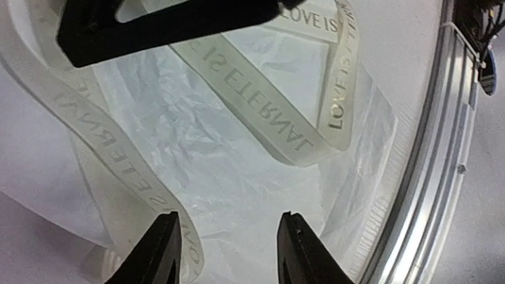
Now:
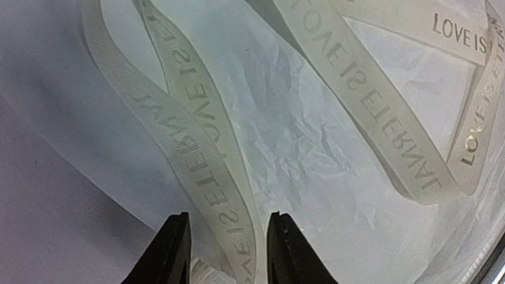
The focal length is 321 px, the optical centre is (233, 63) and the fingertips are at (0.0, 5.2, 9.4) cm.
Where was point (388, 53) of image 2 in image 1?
[242, 40]
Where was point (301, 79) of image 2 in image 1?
[167, 69]
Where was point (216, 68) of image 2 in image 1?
[95, 68]
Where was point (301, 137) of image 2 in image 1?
[176, 120]
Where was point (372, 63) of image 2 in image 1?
[230, 47]
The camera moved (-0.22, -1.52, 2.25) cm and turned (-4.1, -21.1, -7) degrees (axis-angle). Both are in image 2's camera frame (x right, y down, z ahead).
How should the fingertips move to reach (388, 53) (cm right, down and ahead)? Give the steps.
Same point in image 1: (242, 40)
Lens distortion: significant, but it mostly cancels in the depth
With the camera's turn undone = (242, 40) rotated by (4.1, 21.1, 7) degrees = (372, 23)
Parallax in y = 23 - 53 = -30 px
Pixels from centre = 23 - 63 = -40 px
Depth = (focal length × move down - pixels from centre × move ahead) / parallax = (321 × (-1.52) - (-40) × 2.25) / (-30) = (-487.92 - (-90)) / (-30) = -397.92 / (-30) = 13.3 cm
Right of the camera ≈ 7.0 cm
Down from the camera ≈ -0.4 cm
From the fingertips = (right, down, depth) - fingertips = (7.0, -0.4, 13.3) - (0.0, 5.2, 9.4) = (7.0, -5.6, 3.9) cm
Between the fingers? no
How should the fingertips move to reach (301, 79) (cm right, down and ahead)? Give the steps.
Same point in image 1: (167, 69)
Lens distortion: small
With the camera's turn undone = (167, 69) rotated by (4.1, 21.1, 7) degrees = (288, 45)
Parallax in y = 45 - 79 = -34 px
Pixels from centre = 45 - 63 = -18 px
Depth = (focal length × move down - pixels from centre × move ahead) / parallax = (321 × (-1.52) - (-18) × 2.25) / (-34) = (-487.92 - (-40.5)) / (-34) = -447.42 / (-34) = 13.2 cm
Right of the camera = (x - centre x) × depth / focal length = (301 - 233) × 13.2 / 321 = 2.8 cm
Down from the camera = (y - centre y) × depth / focal length = (79 - 63) × 13.2 / 321 = 0.7 cm
From the fingertips = (right, down, depth) - fingertips = (2.8, 0.7, 13.2) - (0.0, 5.2, 9.4) = (2.8, -4.5, 3.8) cm
Between the fingers? no
